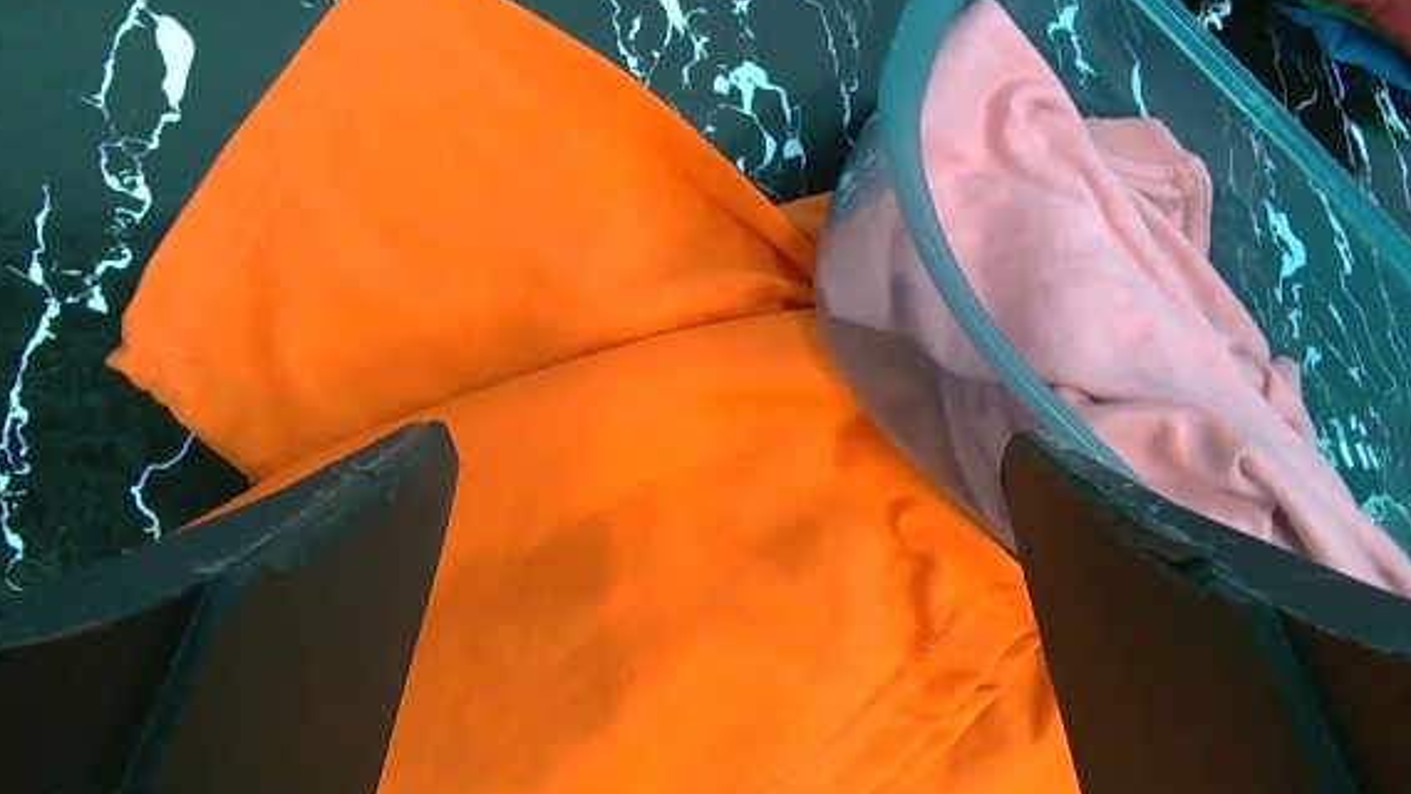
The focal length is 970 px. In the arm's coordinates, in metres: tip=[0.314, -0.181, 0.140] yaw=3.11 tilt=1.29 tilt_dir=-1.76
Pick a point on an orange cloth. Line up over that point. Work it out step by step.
Orange cloth: pixel (717, 648)
Where the gripper would land: (524, 556)
Offset right in the picture ~ 0.050 m
Offset up in the picture ~ -0.020 m
Picture right, in the arm's axes = (cos(yaw), sin(yaw)) = (cos(3.11), sin(3.11)) = (-1.000, 0.032)
Picture up, in the arm's axes = (-sin(yaw), cos(yaw)) = (-0.032, -1.000)
Move = offset right * picture right + offset up * picture up = 0.050 * (-1.000, 0.032) + (-0.020) * (-0.032, -1.000) = (-0.049, 0.022) m
Target = tip + move = (0.314, -0.181) + (-0.049, 0.022) = (0.265, -0.159) m
Distance to move = sqrt((-0.049)**2 + 0.022**2) = 0.054 m
Lined up before moving (within 0.02 m)? 0.054 >= 0.02, so no
